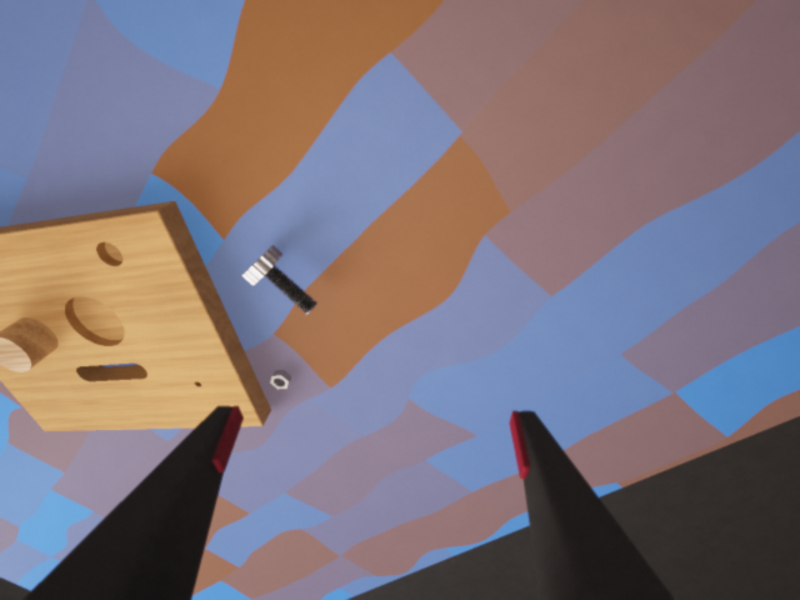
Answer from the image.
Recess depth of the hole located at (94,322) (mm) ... 5
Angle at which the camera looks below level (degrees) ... 57
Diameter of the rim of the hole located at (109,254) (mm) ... 12
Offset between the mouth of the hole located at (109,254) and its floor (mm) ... 5
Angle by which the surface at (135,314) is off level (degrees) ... 0
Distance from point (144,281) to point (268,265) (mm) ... 66
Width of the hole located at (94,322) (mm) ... 31
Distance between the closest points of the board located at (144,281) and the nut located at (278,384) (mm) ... 11
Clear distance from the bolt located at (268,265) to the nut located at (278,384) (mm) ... 51
